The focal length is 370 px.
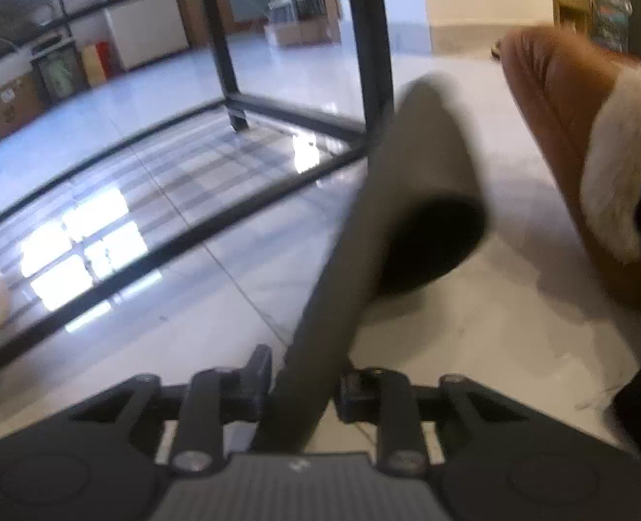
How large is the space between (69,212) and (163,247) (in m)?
0.314

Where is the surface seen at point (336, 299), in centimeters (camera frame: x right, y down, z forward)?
(0.5, 1.1, 10.7)

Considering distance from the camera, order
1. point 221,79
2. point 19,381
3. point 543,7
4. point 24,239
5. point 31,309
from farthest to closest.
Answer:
point 543,7, point 221,79, point 24,239, point 31,309, point 19,381

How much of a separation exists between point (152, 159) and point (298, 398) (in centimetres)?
50.4

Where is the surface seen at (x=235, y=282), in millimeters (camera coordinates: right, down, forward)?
(-63, 17, 265)

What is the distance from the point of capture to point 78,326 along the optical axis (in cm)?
24.6

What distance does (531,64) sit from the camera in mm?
223

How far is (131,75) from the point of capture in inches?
78.55

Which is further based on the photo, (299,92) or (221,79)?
(299,92)

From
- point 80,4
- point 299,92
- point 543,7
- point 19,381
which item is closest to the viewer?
point 19,381

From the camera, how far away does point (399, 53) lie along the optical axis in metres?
0.904

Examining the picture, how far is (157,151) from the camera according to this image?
519 millimetres

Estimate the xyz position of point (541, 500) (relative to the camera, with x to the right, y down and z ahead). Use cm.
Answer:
(3.7, 3.9, 4.1)

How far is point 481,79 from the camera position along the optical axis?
0.637m

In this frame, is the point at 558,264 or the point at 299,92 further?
the point at 299,92

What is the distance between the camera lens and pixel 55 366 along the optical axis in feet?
0.708

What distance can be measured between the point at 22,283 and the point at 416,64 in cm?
88.0

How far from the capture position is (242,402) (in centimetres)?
9.3

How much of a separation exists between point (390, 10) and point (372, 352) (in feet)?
3.394

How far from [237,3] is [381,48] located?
8.447 feet

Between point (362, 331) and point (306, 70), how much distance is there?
823mm

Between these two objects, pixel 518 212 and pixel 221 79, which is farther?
pixel 221 79

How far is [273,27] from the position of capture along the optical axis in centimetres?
120.2
